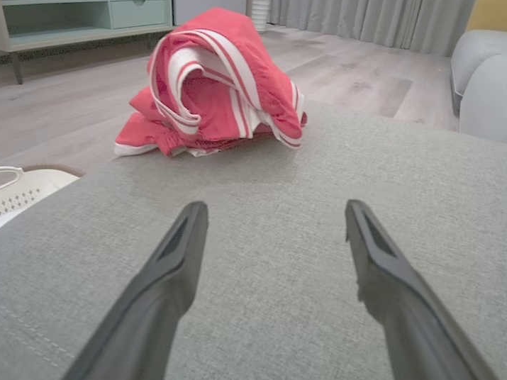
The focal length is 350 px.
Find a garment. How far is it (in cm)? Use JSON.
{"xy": [219, 98], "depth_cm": 31.4}
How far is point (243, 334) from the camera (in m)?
0.191
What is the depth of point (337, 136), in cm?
40.1
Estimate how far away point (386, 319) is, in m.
0.079
